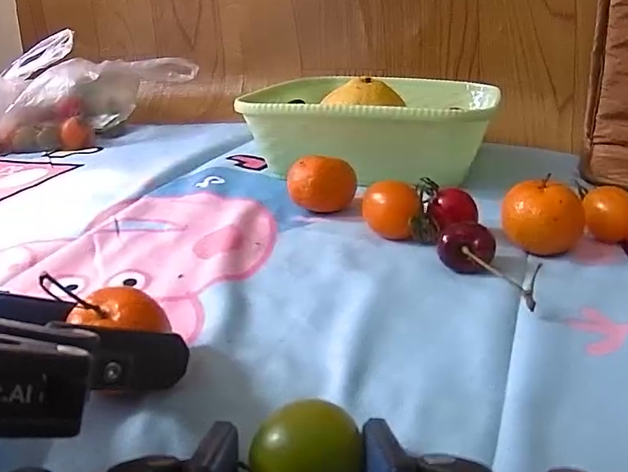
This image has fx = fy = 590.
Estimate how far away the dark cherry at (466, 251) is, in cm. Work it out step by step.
True span ≈ 2.2 cm
Edge pixels: (466, 222), (466, 273)
Apparent span = 273 − 222 = 51 px
Depth = focal length × true span ÷ apparent span = 590 × 2.2 ÷ 51 = 25.5 cm
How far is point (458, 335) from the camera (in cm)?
22.0
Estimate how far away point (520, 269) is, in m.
0.25
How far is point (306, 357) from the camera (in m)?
0.21
